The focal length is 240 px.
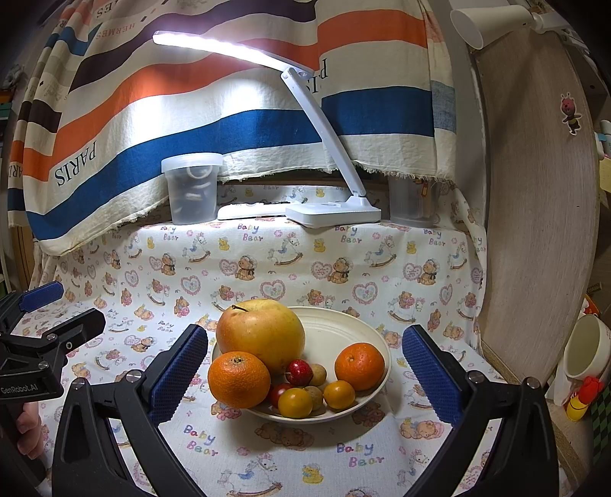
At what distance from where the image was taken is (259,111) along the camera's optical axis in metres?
0.310

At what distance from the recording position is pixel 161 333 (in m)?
0.284

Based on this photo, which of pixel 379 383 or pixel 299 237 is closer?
pixel 379 383

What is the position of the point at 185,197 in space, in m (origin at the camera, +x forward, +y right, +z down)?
(0.315, -0.182, -0.092)

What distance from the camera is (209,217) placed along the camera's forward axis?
34.4 cm

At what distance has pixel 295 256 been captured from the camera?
317 mm

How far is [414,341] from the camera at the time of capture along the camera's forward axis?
94mm

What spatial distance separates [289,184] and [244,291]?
21.0 centimetres

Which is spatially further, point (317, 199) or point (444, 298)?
point (317, 199)

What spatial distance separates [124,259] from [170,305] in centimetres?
12.5

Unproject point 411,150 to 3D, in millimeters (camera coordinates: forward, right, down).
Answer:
(242, 128, -131)

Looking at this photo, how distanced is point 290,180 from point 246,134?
0.416 ft

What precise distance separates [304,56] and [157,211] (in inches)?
14.73

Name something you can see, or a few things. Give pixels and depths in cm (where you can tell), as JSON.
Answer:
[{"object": "bowl", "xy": [344, 325], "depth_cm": 30.4}, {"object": "white mug", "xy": [586, 350]}]

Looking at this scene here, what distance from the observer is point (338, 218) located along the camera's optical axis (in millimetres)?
303

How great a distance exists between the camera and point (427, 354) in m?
0.081

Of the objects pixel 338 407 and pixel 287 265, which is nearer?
pixel 338 407

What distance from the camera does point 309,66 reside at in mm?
287
